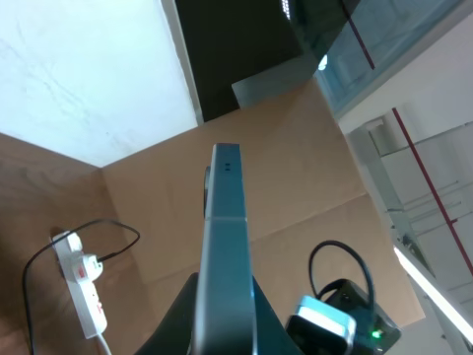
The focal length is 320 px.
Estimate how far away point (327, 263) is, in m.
0.991
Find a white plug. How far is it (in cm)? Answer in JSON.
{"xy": [81, 266], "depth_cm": 60.2}
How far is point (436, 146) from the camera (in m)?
2.996
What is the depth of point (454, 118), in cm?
262.7
